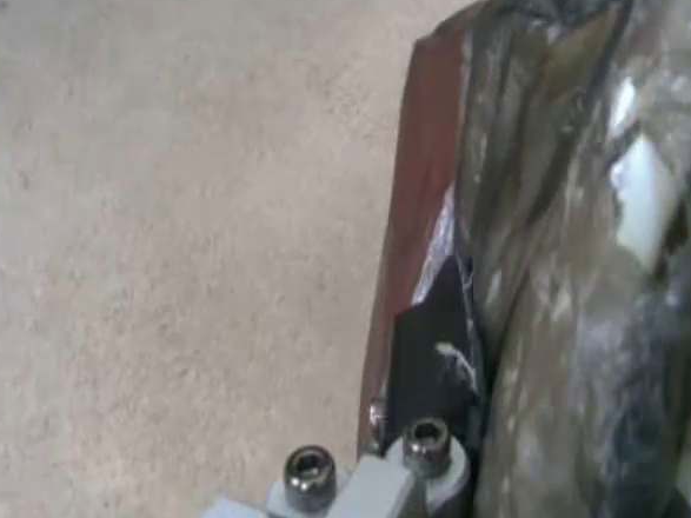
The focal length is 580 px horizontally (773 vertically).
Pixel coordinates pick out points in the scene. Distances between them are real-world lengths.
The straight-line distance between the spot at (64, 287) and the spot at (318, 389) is 17.3 centimeters.
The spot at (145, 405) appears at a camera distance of 36.3 centimeters.
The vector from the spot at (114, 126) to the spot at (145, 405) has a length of 17.4 centimeters.
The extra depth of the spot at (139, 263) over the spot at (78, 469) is 5.9 centimeters.
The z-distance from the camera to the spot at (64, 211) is 42.4 centimeters.
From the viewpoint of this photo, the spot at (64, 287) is 39.8 centimeters away.
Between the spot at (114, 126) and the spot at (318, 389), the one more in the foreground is the spot at (318, 389).
